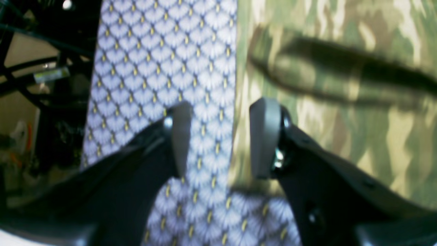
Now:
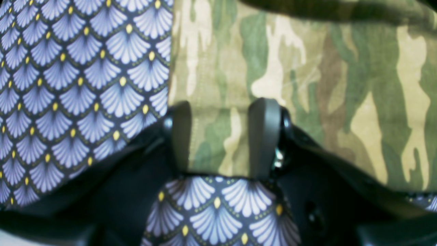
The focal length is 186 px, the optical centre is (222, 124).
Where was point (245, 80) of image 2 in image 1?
hidden
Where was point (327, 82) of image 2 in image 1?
[341, 149]
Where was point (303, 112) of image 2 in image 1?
hidden
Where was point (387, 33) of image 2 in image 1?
[383, 121]
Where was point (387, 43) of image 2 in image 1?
[383, 127]
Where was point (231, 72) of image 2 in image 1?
hidden
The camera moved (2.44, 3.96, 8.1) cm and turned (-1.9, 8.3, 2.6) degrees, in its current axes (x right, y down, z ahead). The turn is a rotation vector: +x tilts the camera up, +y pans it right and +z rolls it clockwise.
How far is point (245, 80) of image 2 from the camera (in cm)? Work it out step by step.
Match in image 1: hidden, so can't triangulate
Depth by eye ≈ 11.7 cm
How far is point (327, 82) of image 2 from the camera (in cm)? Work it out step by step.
Match in image 1: (341, 149)
Lens distortion: small
Without the rotation = (341, 149) rotated by (1.9, -8.3, -2.6) degrees = (306, 137)
Shift in y = 137 − 82 = 55 px
Pixels from centre = 137 − 124 = 13 px
Depth = (focal length × move down − pixels from centre × move ahead) / shift = (186 × 3.96 − 13 × 8.1) / 55 = (736.56 − 105.3) / 55 = 631.26 / 55 = 11.5 cm
